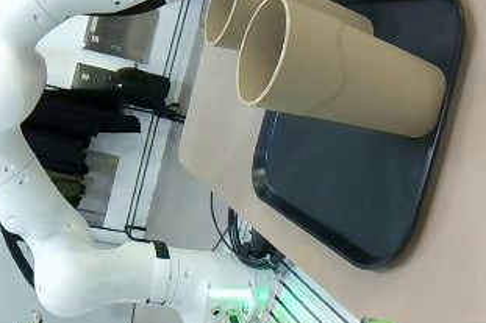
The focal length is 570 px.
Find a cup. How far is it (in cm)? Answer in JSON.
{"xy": [308, 64], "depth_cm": 38.2}
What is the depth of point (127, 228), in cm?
446.0
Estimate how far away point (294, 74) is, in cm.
38.2
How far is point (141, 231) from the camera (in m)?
4.49
